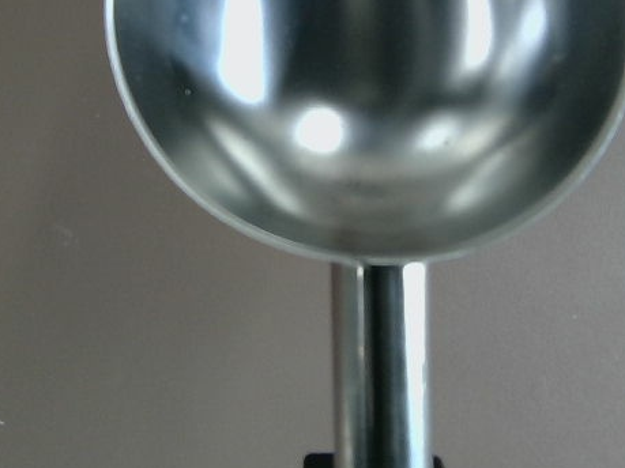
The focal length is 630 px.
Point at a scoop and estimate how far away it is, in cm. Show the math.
Position in the image: (373, 23)
Edge pixels: (150, 149), (602, 149)
Apparent span = 602 - 150 = 452 px
Physical span ≈ 11.0 cm
Distance from the camera = focal length · physical span / apparent span = 630 · 11.0 / 452 = 15.3 cm
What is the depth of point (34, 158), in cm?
27.6
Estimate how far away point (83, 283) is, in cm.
27.8
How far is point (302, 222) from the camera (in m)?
0.141
